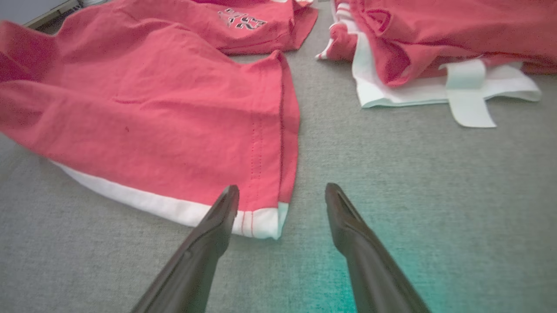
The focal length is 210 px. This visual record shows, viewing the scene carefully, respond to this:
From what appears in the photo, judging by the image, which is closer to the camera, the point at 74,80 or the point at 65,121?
the point at 65,121

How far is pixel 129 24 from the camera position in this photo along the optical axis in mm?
178

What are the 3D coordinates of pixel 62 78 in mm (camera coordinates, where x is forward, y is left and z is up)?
(168, 178, 79)

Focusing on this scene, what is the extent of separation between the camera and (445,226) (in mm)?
109

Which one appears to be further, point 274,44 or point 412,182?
point 274,44

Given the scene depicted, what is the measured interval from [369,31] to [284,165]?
0.422 ft

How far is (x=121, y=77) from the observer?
0.165m

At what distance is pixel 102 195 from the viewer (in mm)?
134

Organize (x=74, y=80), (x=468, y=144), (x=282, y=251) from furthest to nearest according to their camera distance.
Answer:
(x=74, y=80) → (x=468, y=144) → (x=282, y=251)

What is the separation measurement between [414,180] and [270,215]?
0.282 feet

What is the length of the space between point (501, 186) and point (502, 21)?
0.391 feet

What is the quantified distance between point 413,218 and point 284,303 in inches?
3.10

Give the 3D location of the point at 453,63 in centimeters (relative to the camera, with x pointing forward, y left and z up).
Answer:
(14.7, -12.4, 7.8)

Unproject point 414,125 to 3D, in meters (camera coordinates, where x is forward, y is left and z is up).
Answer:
(0.144, -0.091, 0.033)

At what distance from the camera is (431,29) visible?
0.144m

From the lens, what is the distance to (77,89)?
0.162 meters

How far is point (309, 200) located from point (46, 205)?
6.89 inches

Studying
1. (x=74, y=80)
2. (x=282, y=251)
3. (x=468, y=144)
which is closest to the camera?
(x=282, y=251)

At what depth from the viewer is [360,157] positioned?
0.442ft

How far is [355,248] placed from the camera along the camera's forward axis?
0.245ft

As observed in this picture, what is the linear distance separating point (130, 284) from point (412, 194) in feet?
0.523

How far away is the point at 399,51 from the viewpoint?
14.8cm

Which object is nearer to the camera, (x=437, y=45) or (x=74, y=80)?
(x=437, y=45)
